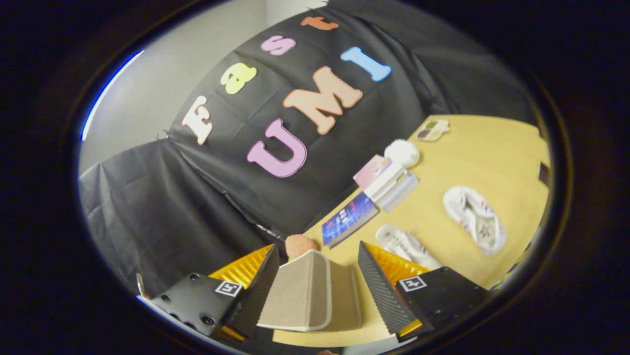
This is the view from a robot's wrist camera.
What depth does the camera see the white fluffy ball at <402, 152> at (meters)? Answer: 0.546
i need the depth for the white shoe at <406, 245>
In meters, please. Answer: 0.292
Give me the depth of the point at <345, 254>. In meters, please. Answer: 0.506
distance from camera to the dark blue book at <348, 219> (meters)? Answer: 0.618
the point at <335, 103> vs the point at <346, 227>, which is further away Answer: point at <335, 103>
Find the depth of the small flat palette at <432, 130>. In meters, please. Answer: 0.596
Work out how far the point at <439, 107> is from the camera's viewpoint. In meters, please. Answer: 0.681
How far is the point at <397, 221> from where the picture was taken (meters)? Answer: 0.451
